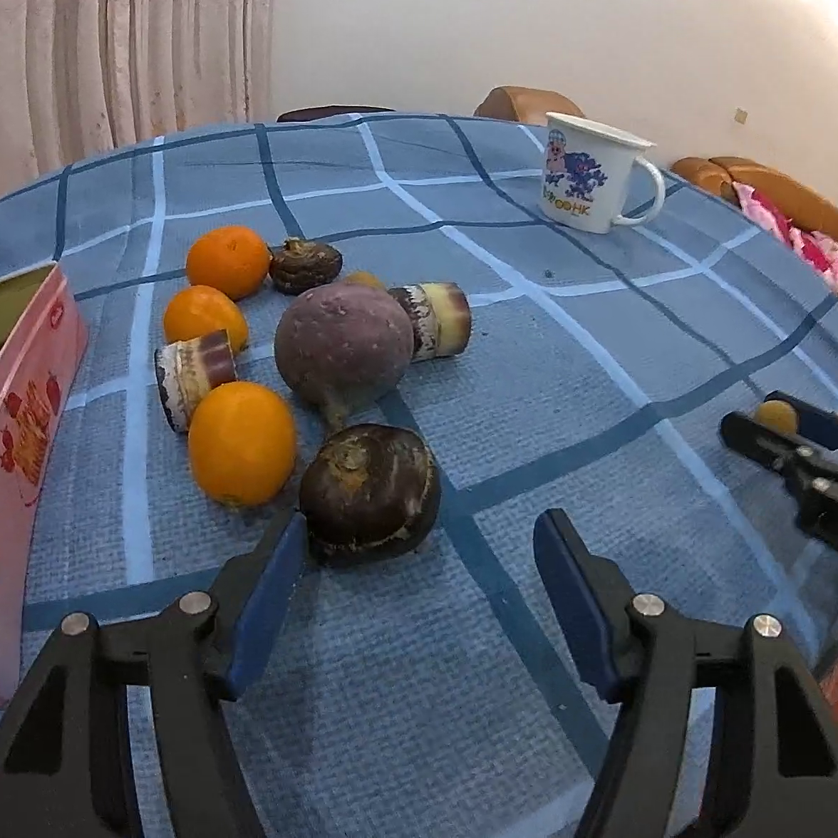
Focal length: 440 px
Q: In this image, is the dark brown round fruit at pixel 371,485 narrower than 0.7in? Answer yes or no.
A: no
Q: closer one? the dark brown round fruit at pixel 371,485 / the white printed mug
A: Pretty sure it's the dark brown round fruit.
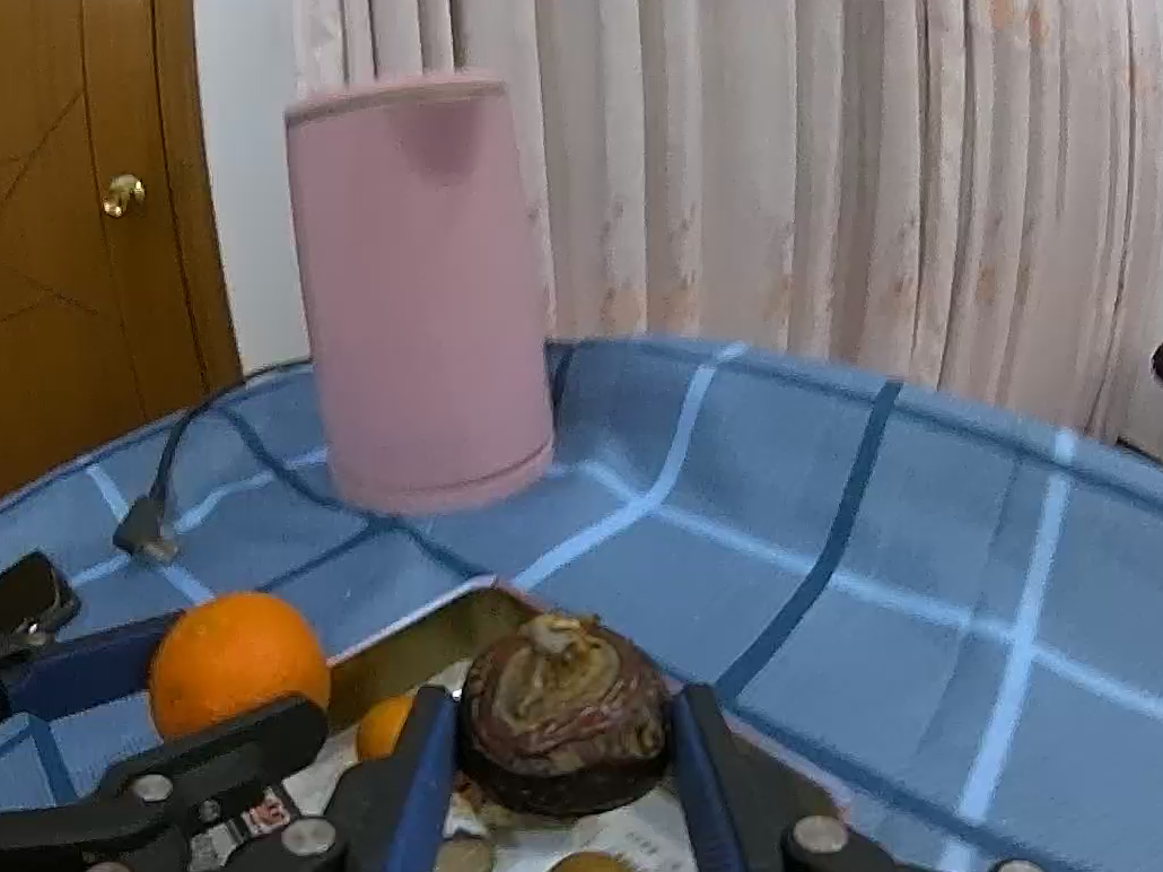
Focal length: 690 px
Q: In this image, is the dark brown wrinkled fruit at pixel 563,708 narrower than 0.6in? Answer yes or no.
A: no
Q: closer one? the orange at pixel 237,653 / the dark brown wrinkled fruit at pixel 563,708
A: Pretty sure it's the dark brown wrinkled fruit.
